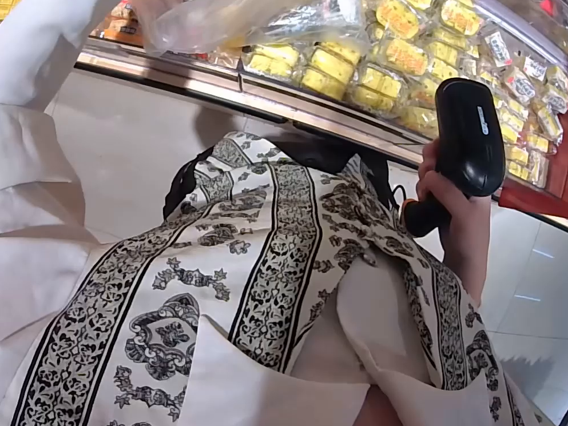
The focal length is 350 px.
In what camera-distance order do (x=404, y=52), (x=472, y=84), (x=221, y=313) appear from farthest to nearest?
(x=404, y=52) > (x=472, y=84) > (x=221, y=313)

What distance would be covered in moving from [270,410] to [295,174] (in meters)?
0.224

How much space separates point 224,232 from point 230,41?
0.266m

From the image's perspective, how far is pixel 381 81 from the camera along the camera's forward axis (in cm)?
41.2

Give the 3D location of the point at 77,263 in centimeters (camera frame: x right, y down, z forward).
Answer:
(-11.9, 3.2, 17.9)

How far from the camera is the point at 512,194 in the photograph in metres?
0.665

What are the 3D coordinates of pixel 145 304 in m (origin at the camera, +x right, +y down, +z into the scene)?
(-0.073, 0.050, 0.173)

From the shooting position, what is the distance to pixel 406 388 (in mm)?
172

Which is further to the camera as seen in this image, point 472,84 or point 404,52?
point 404,52

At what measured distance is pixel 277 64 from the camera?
1.333 feet

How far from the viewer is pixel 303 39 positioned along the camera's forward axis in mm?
381

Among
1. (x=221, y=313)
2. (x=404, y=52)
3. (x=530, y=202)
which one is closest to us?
(x=221, y=313)

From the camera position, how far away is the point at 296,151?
43.5 cm

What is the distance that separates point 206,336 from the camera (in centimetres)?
17.9

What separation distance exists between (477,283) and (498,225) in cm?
150.3

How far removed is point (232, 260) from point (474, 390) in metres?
0.188

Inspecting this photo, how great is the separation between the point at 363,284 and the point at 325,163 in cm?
20.8

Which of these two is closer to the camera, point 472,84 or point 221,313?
point 221,313

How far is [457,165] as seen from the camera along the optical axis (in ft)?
0.842

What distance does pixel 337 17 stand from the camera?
1.120 feet

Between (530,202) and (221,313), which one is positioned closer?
(221,313)

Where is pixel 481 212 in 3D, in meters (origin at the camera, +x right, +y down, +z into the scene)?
(0.180, 0.004, 0.284)

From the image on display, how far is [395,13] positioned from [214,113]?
3.532ft
